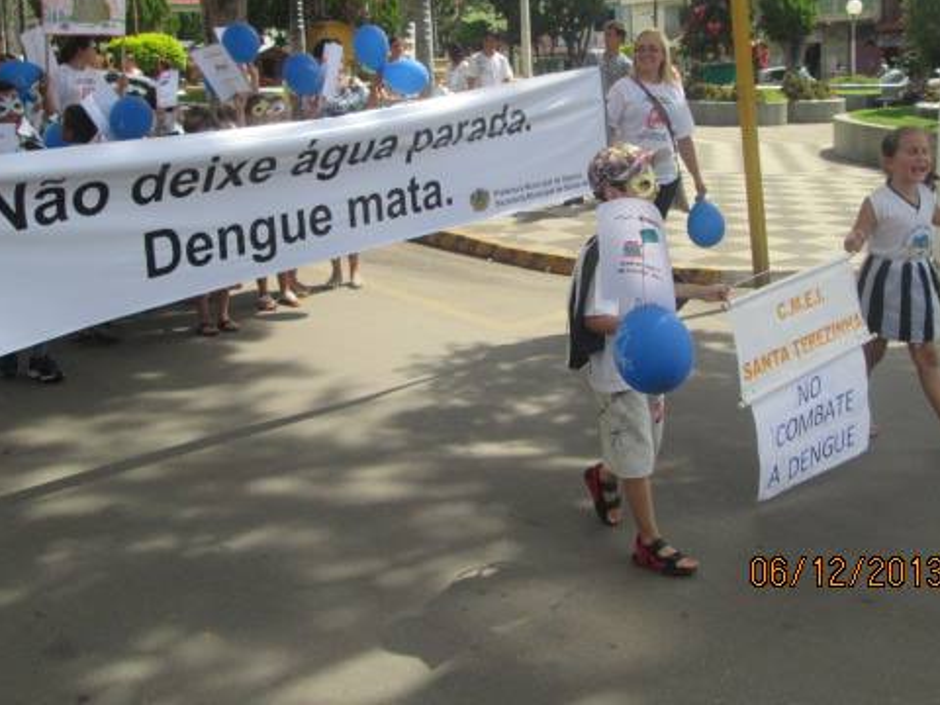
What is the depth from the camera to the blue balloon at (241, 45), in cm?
785.5
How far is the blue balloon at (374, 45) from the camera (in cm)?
796.9
